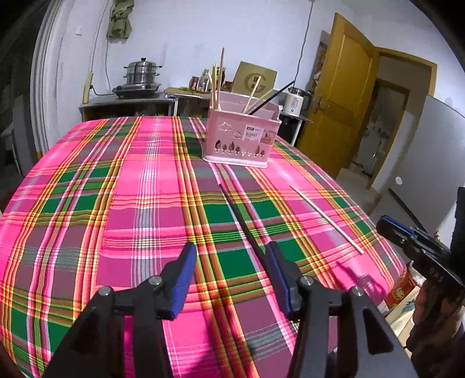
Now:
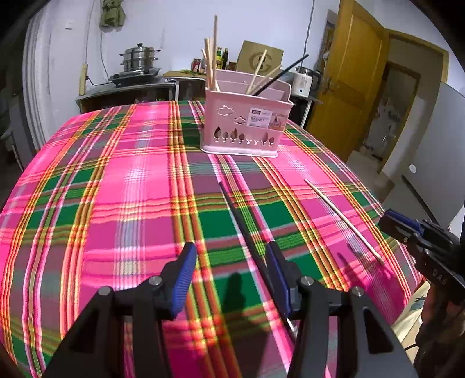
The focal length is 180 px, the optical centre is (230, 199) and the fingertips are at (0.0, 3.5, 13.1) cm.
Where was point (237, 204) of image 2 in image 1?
[234, 200]
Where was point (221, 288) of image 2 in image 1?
[222, 259]
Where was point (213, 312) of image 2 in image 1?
[217, 278]
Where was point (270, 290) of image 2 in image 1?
[264, 267]
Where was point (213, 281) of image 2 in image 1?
[216, 254]
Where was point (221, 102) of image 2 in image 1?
[222, 119]
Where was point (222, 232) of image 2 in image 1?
[222, 219]
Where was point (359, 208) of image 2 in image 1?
[339, 209]
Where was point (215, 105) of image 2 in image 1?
[217, 122]
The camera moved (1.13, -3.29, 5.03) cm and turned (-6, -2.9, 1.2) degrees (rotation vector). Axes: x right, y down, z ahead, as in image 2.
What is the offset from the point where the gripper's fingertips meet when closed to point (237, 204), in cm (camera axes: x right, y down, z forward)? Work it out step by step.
Same point in image 1: (234, 200)
Lens distortion: small
Without the rotation = (234, 200) rotated by (6, 2.9, -1.2) degrees = (243, 181)
Parallax in y = 181 - 204 = -23 px
Pixels from centre = 181 - 199 = -18 px
Depth = (focal length * move down - pixels from centre * move ahead) / parallax = (180 * (-3.29) - (-18) * 5.03) / (-23) = (-592.2 - (-90.54)) / (-23) = -501.66 / (-23) = 21.8 cm
Right of the camera = (x - centre x) * depth / focal length = (237 - 230) * 21.8 / 180 = 0.8 cm
Down from the camera = (y - centre y) * depth / focal length = (204 - 199) * 21.8 / 180 = 0.6 cm
Offset = (right, down, depth) - fingertips = (0.8, 0.6, 21.8) - (0.0, 3.5, 13.1) = (0.8, -2.9, 8.7) cm
Between the fingers? no
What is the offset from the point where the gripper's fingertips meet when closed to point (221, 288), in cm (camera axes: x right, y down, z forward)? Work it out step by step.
Same point in image 1: (222, 259)
Lens distortion: too large to triangulate
Depth ≈ 14.5 cm
Right of the camera ≈ -0.8 cm
Down from the camera ≈ 7.9 cm
Offset = (right, down, depth) - fingertips = (-0.8, 7.9, 14.5) - (0.0, 3.5, 13.1) = (-0.8, 4.4, 1.4) cm
Between the fingers? no
